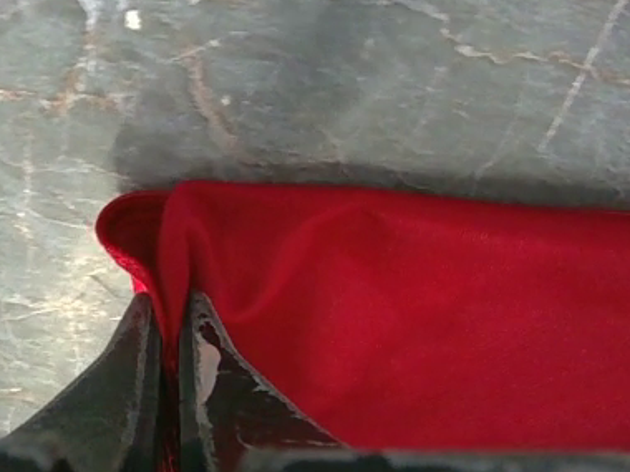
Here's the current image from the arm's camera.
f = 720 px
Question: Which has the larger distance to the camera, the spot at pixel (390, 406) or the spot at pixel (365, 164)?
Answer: The spot at pixel (390, 406).

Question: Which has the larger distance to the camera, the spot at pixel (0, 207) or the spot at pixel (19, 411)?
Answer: The spot at pixel (19, 411).

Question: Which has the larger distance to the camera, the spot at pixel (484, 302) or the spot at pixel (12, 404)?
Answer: The spot at pixel (12, 404).

